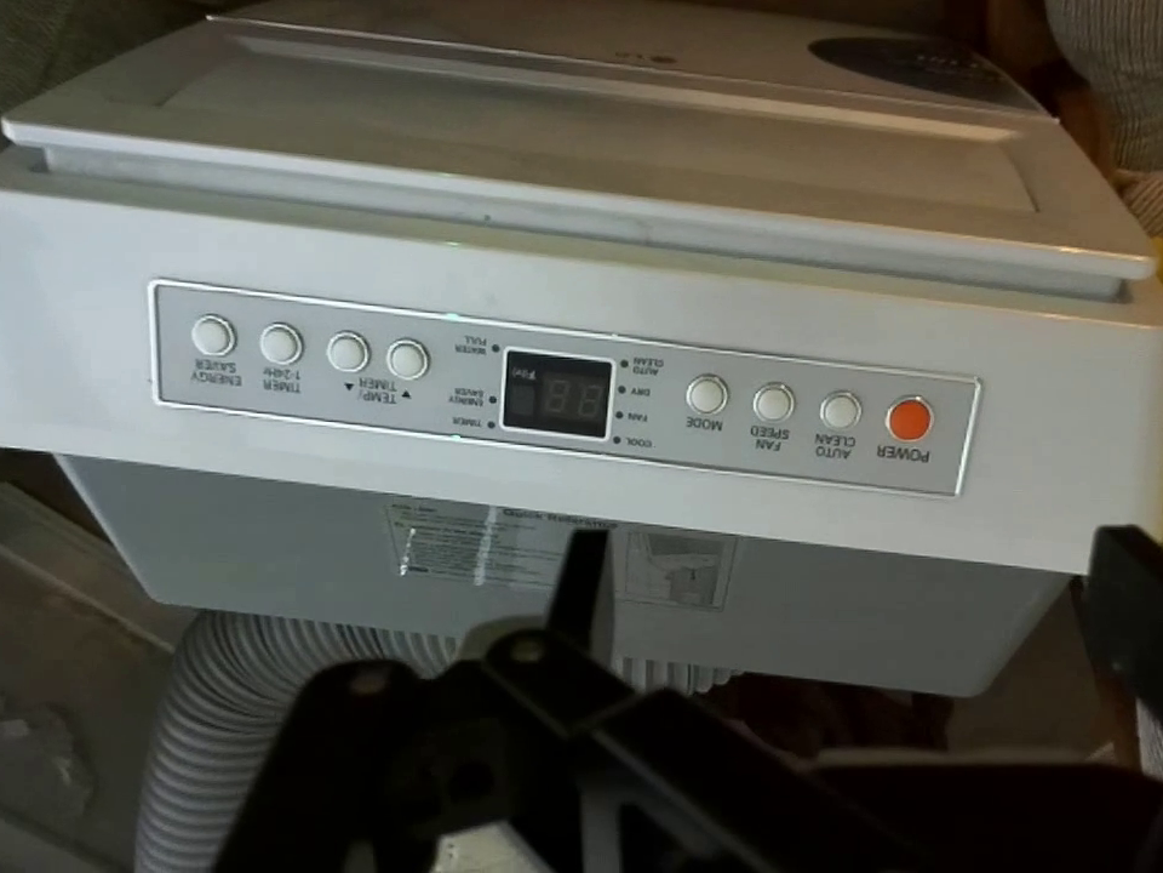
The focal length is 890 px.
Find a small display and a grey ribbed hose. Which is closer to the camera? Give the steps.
Small display: at (556, 386), depth ≈ 33.9 cm
Grey ribbed hose: at (250, 656), depth ≈ 71.0 cm
Compare the depths: 33.9 < 71.0
Closer to the camera: small display
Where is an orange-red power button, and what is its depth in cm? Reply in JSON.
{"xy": [906, 414], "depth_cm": 33.7}
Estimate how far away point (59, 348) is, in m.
0.34
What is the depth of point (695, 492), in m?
0.35
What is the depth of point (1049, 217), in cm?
34.5
